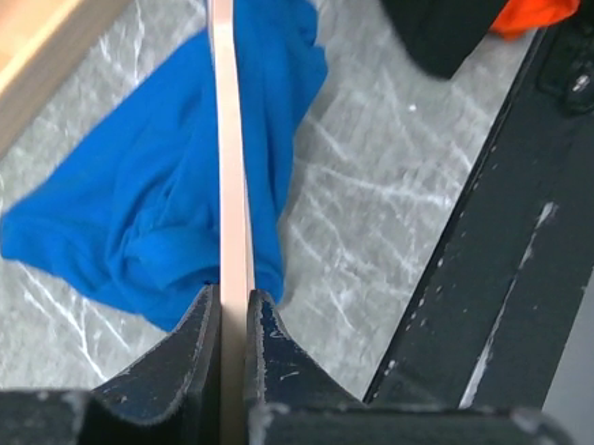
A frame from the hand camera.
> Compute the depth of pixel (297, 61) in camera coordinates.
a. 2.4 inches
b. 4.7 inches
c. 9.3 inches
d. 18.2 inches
d. 18.2 inches
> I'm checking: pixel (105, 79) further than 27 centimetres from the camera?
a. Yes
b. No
a. Yes
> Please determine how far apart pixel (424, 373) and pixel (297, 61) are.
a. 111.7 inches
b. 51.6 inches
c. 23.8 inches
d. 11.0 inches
d. 11.0 inches
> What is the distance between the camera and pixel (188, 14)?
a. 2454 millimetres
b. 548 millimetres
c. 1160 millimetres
b. 548 millimetres
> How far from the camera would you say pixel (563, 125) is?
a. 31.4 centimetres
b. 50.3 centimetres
b. 50.3 centimetres
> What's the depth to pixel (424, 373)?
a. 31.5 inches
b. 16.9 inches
b. 16.9 inches
